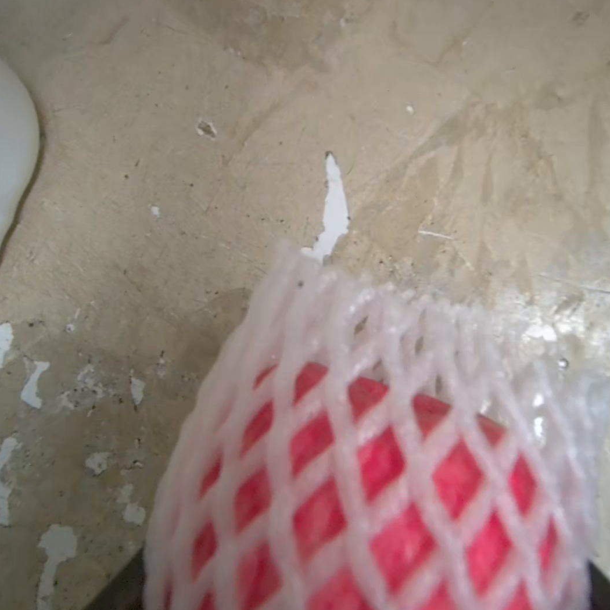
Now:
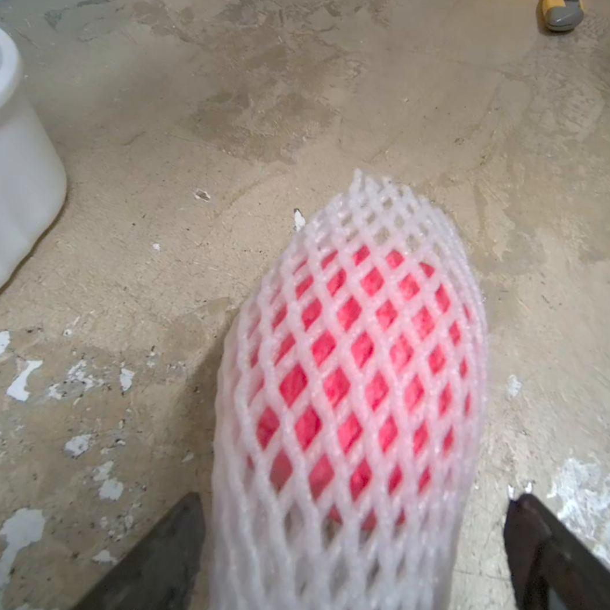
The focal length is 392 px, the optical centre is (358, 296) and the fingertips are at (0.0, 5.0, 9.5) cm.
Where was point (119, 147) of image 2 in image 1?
[97, 48]
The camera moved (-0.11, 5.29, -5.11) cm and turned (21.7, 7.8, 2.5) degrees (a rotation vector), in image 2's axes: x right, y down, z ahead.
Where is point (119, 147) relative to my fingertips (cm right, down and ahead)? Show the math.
Same point in image 1: (97, 48)
Lens distortion: small
With the camera's turn undone = (97, 48) rotated by (-21.7, -7.8, -2.5) degrees = (52, 220)
Shift in y = 220 - 147 = 73 px
Pixels from centre = 220 - 296 = -76 px
Depth = (focal length * move down - pixels from centre * move ahead) / shift = (392 * 5.29 - (-76) * (-5.11)) / 73 = (2073.68 - 388.36) / 73 = 1685.32 / 73 = 23.1 cm
Right of the camera ≈ -14.2 cm
Down from the camera ≈ -8.2 cm
Offset = (right, down, depth) - fingertips = (-14.2, -8.2, 23.1) - (0.0, 5.0, 9.5) = (-14.2, -13.2, 13.6) cm
Would the fingertips close on that exact spot? no
